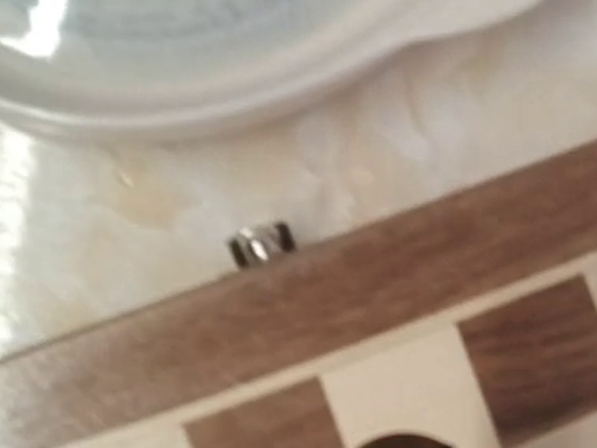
(1) Can you tell if point (506, 398) is more than 32 cm away from the camera? Yes or no?
Solution: no
(2) Distance of point (200, 260) from the lens?
Solution: Roughly 19.3 cm from the viewpoint.
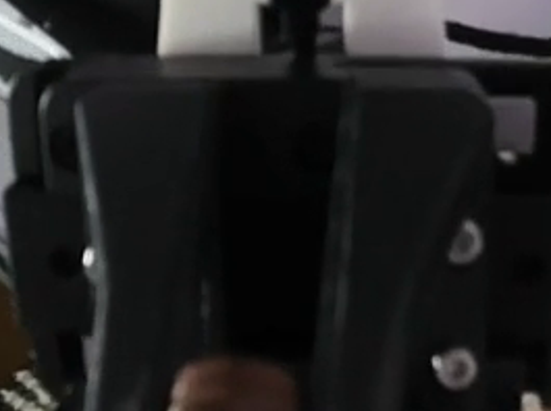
(3) Can you tell if point (80, 293) is more than 40 cm away from the camera? Yes or no?
Solution: no
(4) Distance of point (437, 254) from the lens?
Solution: Roughly 12.8 cm from the viewpoint.
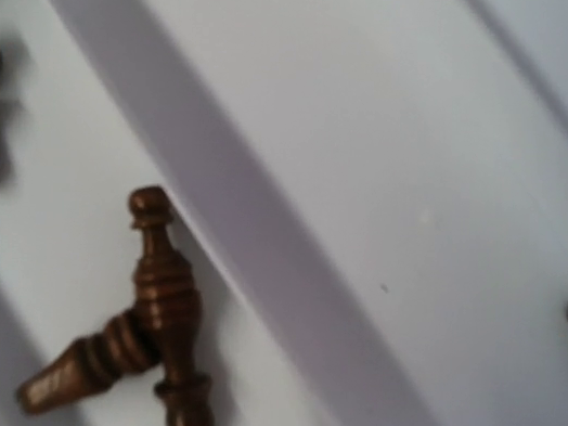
(5) Can you tell if point (537, 154) is more than 6.2 cm away from the camera? Yes or no?
Solution: yes
(6) Distance of point (21, 35) from the lens?
Solution: Roughly 15.1 cm from the viewpoint.
